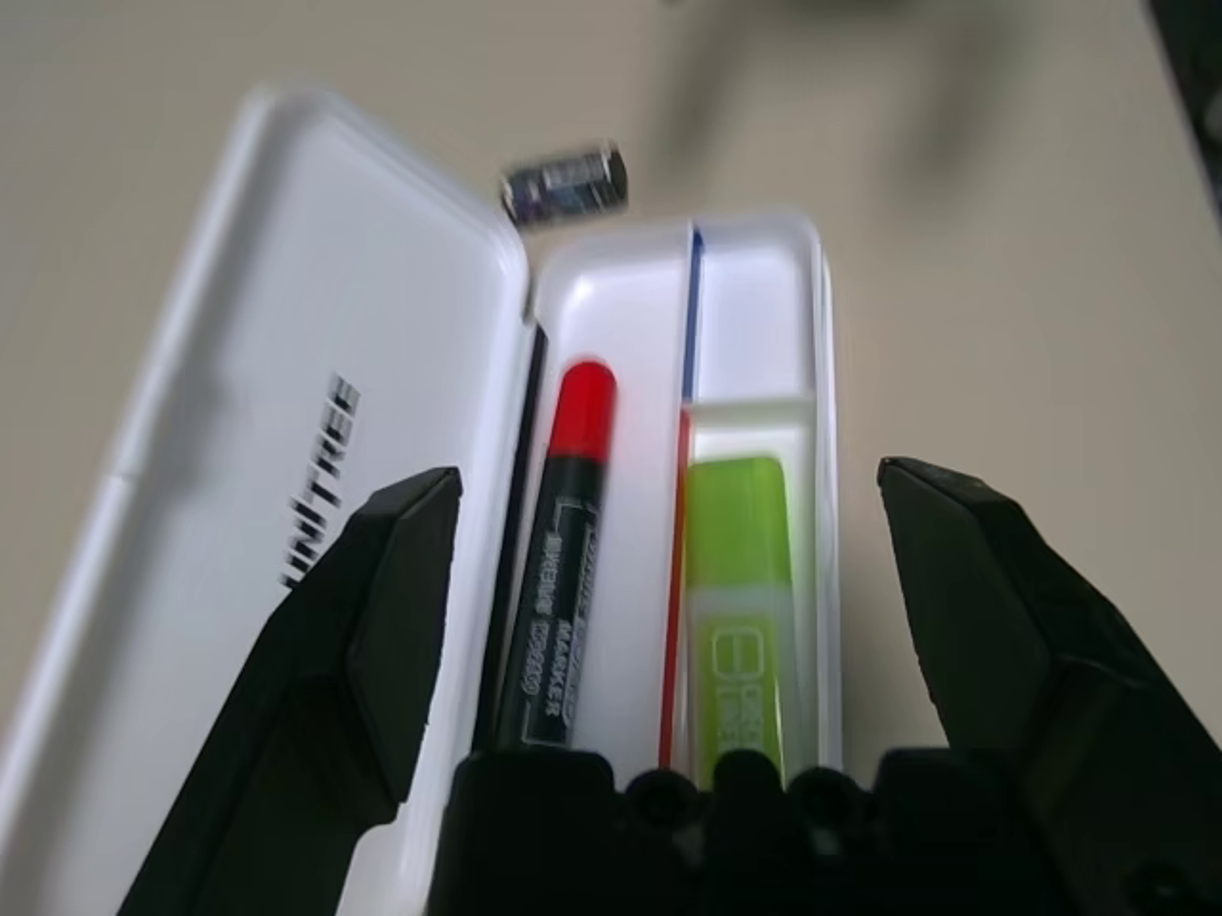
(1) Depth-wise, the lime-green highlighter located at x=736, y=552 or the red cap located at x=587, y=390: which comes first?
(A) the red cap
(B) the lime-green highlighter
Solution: (B)
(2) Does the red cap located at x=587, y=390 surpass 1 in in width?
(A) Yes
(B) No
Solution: (B)
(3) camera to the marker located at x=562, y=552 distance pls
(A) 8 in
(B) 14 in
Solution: (A)
